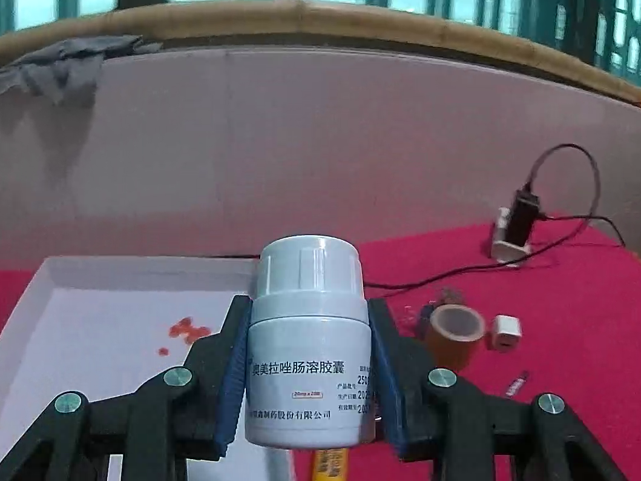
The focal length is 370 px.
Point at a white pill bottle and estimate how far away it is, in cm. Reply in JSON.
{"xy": [310, 338], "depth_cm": 9.0}
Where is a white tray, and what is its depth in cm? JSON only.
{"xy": [88, 327], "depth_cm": 32.2}
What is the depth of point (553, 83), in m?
0.492
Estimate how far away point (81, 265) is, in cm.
35.6
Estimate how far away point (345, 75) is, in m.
0.396
